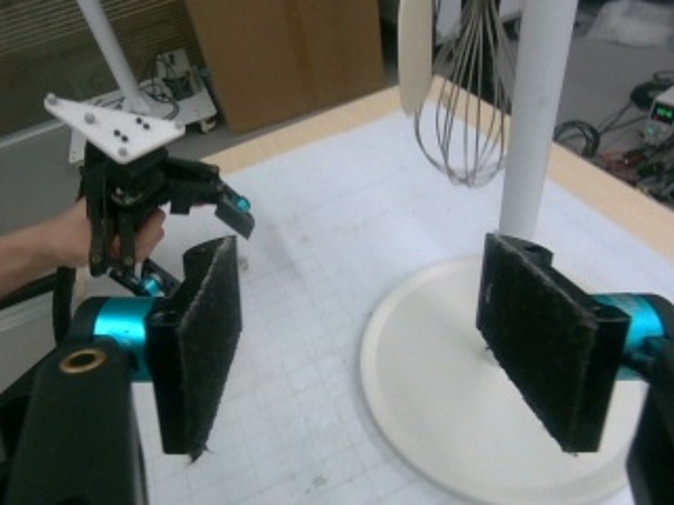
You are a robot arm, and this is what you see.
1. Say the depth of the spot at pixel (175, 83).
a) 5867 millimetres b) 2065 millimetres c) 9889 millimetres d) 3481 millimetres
b)
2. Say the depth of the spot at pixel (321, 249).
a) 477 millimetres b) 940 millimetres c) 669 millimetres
a)
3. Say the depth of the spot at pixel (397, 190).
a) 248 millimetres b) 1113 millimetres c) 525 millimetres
c)
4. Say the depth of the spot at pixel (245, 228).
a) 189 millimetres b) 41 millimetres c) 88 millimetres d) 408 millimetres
d)
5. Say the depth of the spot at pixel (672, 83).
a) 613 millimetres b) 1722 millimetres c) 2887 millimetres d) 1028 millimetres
b)
